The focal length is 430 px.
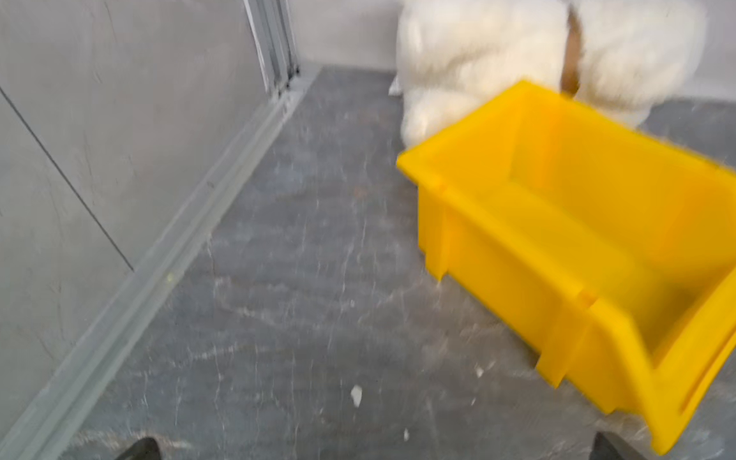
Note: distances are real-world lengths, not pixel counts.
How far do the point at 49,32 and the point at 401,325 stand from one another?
0.284m

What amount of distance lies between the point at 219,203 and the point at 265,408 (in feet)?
0.613

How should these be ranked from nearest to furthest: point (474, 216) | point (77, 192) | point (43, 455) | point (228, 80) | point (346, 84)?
point (474, 216), point (43, 455), point (77, 192), point (228, 80), point (346, 84)

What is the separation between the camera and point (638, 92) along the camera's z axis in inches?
11.37

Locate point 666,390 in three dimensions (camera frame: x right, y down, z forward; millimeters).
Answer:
(130, 65, 183)

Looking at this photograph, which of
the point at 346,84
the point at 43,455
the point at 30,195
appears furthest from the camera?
the point at 346,84

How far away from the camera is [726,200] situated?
0.710 feet

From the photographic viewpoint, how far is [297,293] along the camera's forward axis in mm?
293

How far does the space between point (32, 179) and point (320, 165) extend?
8.05 inches

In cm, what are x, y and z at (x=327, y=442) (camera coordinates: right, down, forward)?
(-2.1, 10.6, 22.7)

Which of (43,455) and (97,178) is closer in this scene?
(43,455)

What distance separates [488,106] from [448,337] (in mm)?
140

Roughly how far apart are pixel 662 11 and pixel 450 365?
0.273 metres

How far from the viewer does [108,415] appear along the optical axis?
25.7 centimetres

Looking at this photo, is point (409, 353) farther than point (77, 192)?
No

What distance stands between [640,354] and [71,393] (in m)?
0.320

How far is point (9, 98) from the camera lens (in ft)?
0.859

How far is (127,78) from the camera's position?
331 millimetres

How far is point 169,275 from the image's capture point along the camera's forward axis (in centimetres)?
32.5

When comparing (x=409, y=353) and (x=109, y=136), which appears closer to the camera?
(x=409, y=353)

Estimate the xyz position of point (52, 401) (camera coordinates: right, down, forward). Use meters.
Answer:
(-0.200, 0.102, 0.276)

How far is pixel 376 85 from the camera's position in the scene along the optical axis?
469 mm

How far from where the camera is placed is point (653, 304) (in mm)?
255
